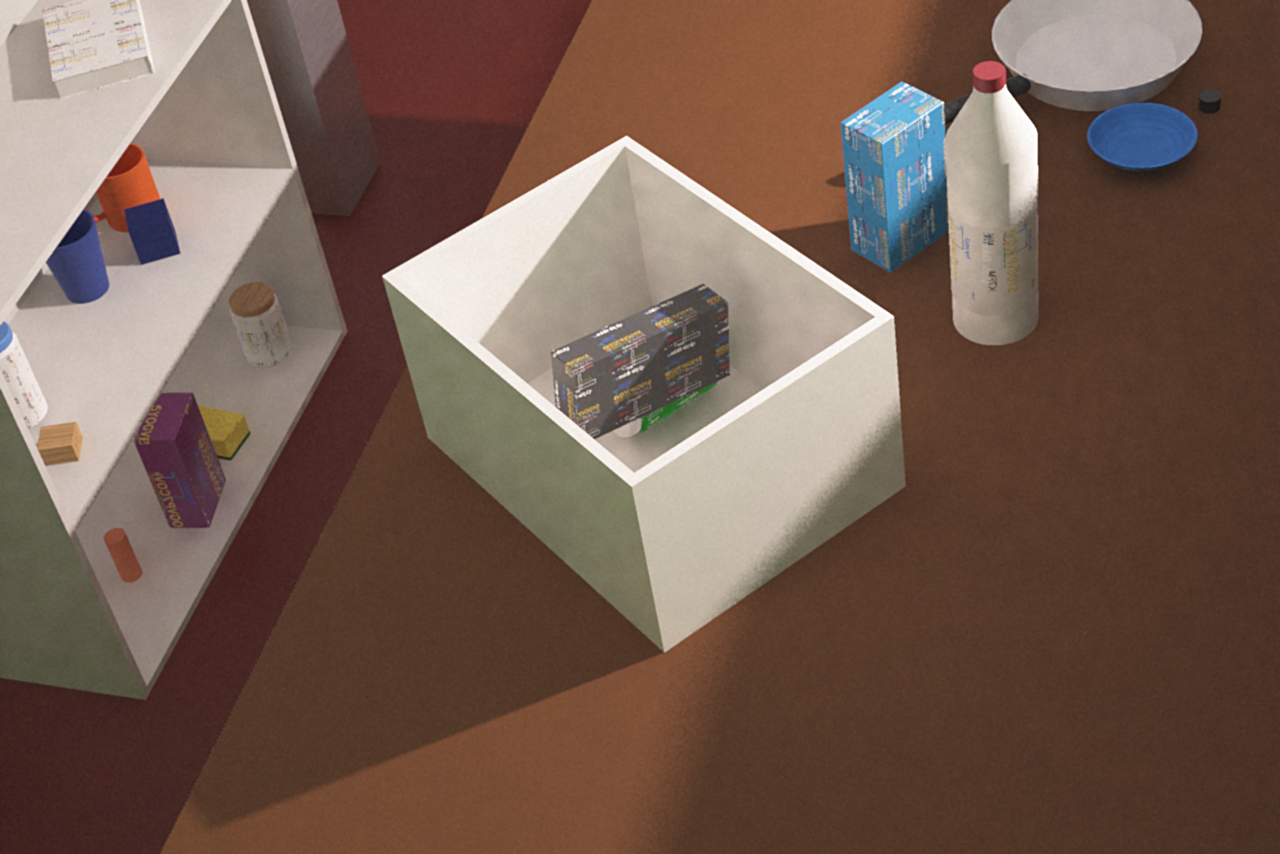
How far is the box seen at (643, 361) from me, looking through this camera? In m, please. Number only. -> 2.06
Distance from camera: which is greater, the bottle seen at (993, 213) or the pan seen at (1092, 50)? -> pan
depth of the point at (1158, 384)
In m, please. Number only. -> 2.14
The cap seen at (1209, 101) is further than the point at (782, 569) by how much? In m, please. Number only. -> 0.40
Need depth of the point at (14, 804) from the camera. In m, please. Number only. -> 2.78
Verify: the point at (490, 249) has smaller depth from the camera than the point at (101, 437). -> Yes.
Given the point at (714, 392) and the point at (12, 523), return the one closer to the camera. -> point at (714, 392)
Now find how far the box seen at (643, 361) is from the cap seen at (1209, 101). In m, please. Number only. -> 0.80
